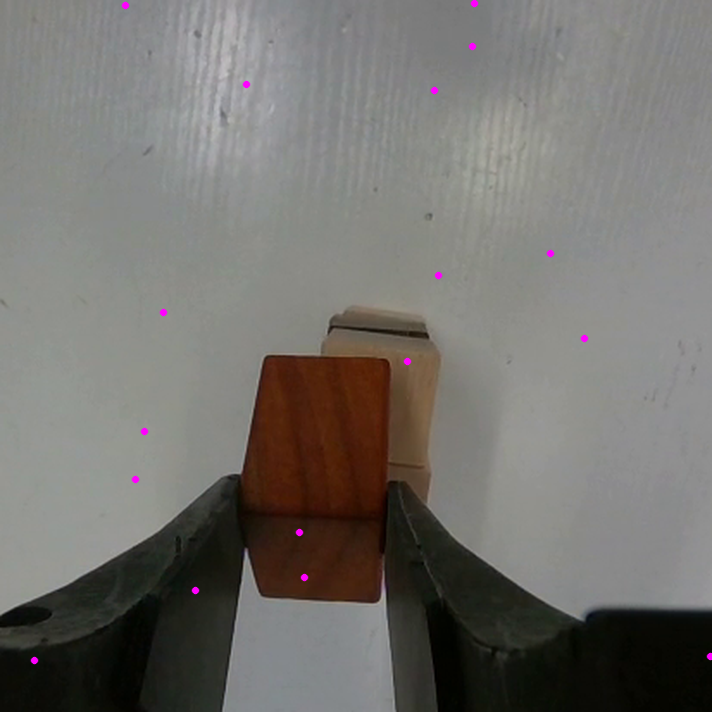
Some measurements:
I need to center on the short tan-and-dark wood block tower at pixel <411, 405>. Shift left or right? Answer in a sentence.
Pretty sure it's right.
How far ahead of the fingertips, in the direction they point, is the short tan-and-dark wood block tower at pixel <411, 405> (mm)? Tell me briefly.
29 millimetres.
